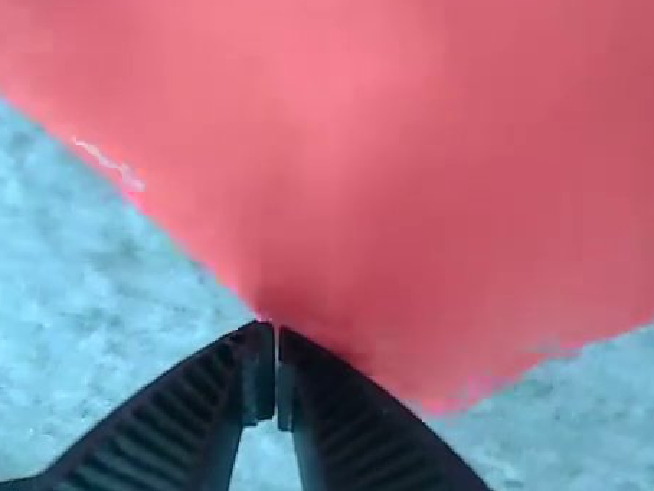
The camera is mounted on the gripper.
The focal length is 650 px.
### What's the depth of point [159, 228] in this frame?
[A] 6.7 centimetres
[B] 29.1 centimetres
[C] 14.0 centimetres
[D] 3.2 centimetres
[C] 14.0 centimetres

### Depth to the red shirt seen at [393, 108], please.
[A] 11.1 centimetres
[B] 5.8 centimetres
[A] 11.1 centimetres

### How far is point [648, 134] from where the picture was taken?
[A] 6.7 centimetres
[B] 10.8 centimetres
[B] 10.8 centimetres

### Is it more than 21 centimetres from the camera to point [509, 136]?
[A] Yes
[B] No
[B] No

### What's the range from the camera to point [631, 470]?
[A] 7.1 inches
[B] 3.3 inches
[A] 7.1 inches

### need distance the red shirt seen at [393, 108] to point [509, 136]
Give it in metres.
0.020 metres

